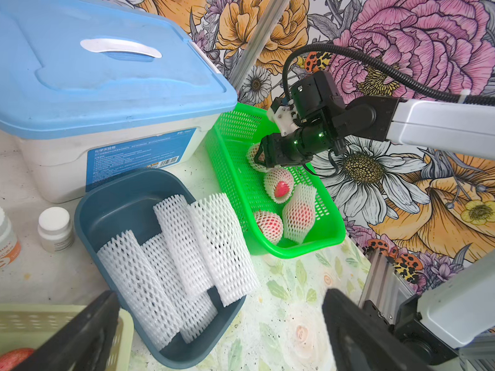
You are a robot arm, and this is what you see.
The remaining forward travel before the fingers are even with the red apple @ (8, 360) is 3.7 cm.
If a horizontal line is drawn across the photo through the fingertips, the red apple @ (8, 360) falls below it.
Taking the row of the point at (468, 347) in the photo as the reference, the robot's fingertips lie above it.
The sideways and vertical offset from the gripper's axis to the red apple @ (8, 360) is 18.8 cm to the left and 12.5 cm down.
